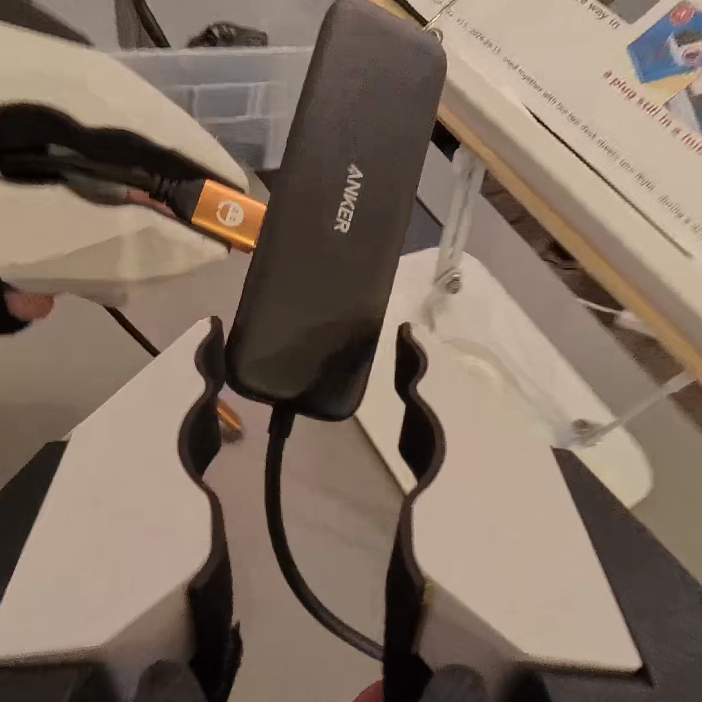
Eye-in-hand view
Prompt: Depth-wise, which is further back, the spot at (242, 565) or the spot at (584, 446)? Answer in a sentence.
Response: For the spot at (242, 565) versus the spot at (584, 446), the deeper object is the spot at (584, 446).

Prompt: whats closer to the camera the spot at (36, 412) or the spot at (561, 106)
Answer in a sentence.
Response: Between the spot at (36, 412) and the spot at (561, 106), the one more in the foreground is the spot at (561, 106).

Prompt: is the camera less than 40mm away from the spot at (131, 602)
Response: no

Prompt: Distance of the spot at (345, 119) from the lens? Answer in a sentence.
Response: The distance from the camera to the spot at (345, 119) is 156mm.

